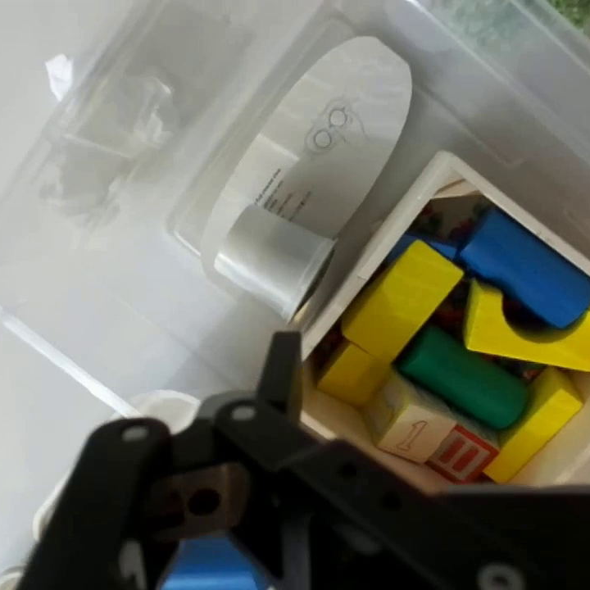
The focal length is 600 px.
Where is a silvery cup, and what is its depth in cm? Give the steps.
Location: (274, 254)
Opposite edges: (227, 232), (314, 282)
Apparent size = sqrt((314 - 227)**2 + (282 - 232)**2) = 100 px
True size ~ 4.7 cm
Distance = focal length * true size / apparent size = 600 * 4.7 / 100 = 28.2 cm
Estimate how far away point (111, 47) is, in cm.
30.4
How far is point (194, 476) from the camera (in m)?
0.11
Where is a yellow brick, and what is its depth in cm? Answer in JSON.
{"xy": [401, 299], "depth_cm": 28.8}
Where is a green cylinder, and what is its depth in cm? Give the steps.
Location: (462, 376)
Opposite edges: (412, 345), (522, 417)
Apparent size = sqrt((522 - 412)**2 + (417 - 345)**2) = 131 px
True size ~ 6.6 cm
Distance = focal length * true size / apparent size = 600 * 6.6 / 131 = 30.2 cm
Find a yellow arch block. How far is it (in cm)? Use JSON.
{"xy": [496, 324], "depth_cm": 28.4}
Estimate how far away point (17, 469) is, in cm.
36.7
